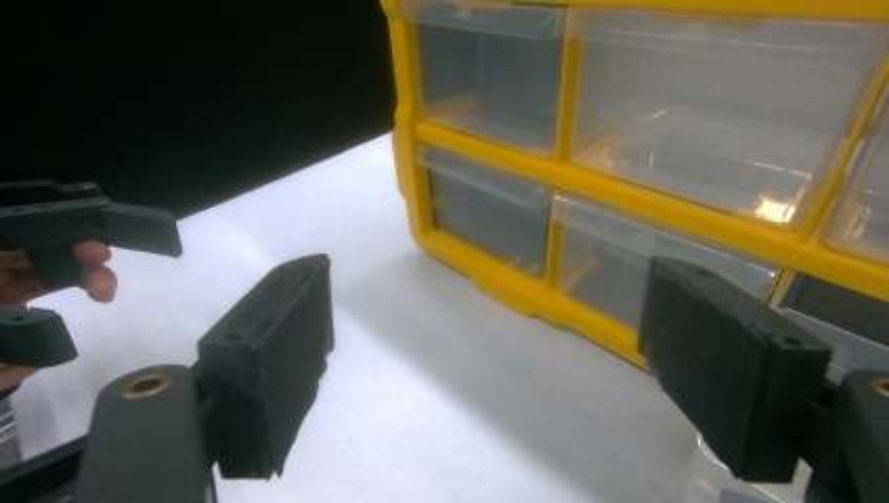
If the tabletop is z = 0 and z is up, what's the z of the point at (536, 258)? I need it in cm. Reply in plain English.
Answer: It's 4.3 cm up.
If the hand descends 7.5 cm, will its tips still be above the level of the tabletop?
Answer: yes
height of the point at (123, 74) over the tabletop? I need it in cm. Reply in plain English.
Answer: Its height is 14.2 cm.
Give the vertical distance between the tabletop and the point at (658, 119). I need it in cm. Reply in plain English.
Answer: Its height is 15.4 cm.
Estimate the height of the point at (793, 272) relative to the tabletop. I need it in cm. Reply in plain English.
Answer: It's 10.7 cm up.
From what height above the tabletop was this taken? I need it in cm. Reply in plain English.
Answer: It's 24.1 cm up.
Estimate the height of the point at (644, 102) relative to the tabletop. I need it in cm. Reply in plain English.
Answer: It's 16.1 cm up.
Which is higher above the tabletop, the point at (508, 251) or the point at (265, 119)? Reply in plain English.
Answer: The point at (265, 119) is higher.
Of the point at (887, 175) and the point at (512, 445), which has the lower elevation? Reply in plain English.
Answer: The point at (512, 445) is lower.
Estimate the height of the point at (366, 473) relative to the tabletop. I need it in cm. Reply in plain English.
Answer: Its height is 0.0 cm.
